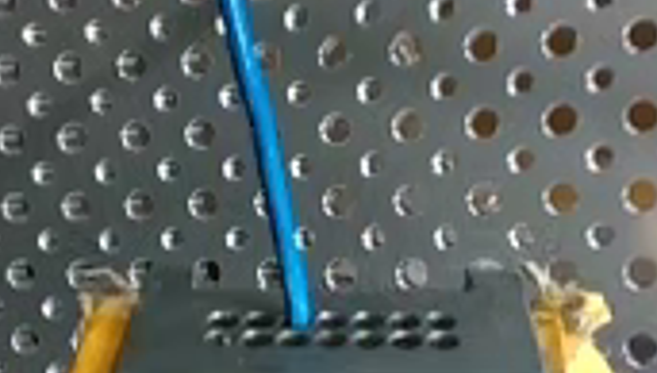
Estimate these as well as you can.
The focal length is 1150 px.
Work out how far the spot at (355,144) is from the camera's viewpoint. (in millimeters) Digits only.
313

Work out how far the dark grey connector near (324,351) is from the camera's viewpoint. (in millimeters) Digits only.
113

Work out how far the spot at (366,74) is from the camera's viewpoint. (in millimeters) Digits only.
311

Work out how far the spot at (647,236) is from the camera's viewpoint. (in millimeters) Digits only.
293

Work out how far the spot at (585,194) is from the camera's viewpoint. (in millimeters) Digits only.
297

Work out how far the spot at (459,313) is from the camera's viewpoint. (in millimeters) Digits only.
119

